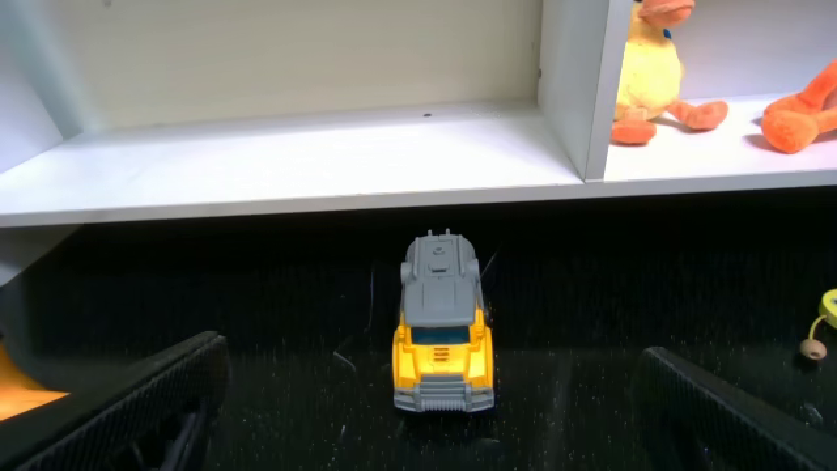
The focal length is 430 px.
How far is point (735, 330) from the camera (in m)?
0.282
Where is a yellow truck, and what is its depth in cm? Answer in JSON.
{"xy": [442, 351], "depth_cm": 23.1}
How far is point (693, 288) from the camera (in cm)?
31.9
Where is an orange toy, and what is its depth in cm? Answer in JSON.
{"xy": [801, 117], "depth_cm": 28.0}
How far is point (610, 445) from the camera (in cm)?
22.6
